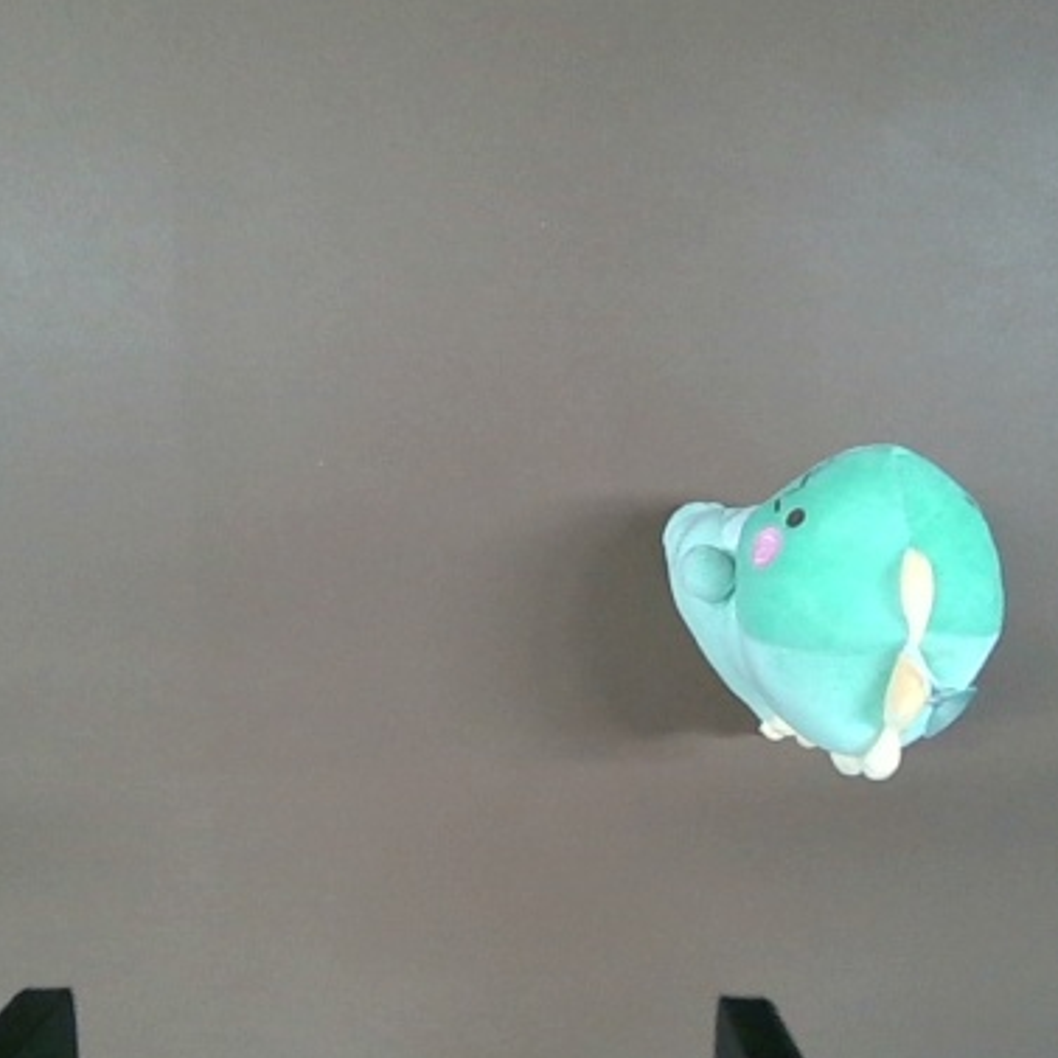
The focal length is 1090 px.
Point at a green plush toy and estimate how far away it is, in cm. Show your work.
Position in the image: (843, 601)
Edge pixels: (803, 478), (899, 763)
Apparent size = sqrt((899 - 803)^2 + (763 - 478)^2) = 301 px
Real size ≈ 11.9 cm
Depth = focal length * real size / apparent size = 1090 * 11.9 / 301 = 43.1 cm
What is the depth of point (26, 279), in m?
0.55
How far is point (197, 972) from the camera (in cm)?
63.1
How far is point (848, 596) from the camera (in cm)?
41.2
